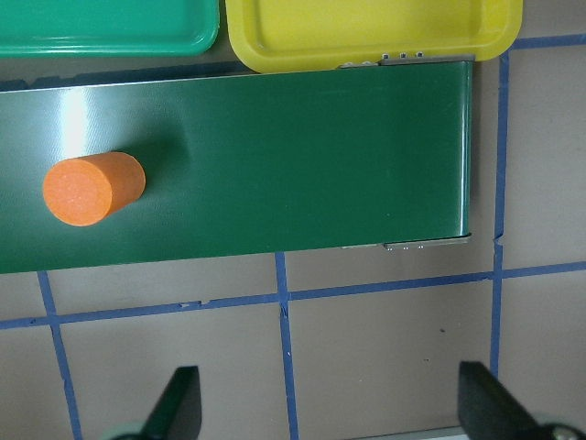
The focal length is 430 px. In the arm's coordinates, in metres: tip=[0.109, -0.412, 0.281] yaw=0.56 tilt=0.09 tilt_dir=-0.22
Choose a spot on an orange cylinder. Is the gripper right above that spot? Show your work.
Orange cylinder: at (86, 188)
Where the gripper would land: (295, 248)
Offset right in the picture: about -0.138 m
Offset up in the picture: about 0.064 m
Picture right, in the arm's axes = (cos(yaw), sin(yaw)) = (cos(0.56), sin(0.56)) = (0.847, 0.531)
Picture up, in the arm's axes = (-sin(yaw), cos(yaw)) = (-0.531, 0.847)
Move = offset right * picture right + offset up * picture up = -0.138 * (0.847, 0.531) + 0.064 * (-0.531, 0.847) = (-0.151, -0.019) m
Goal = tip + move = (0.109, -0.412) + (-0.151, -0.019) = (-0.042, -0.431) m
Distance to move = sqrt((-0.151)^2 + (-0.019)^2) = 0.152 m
Lined up (within 0.02 m)? 0.152 >= 0.02, so no
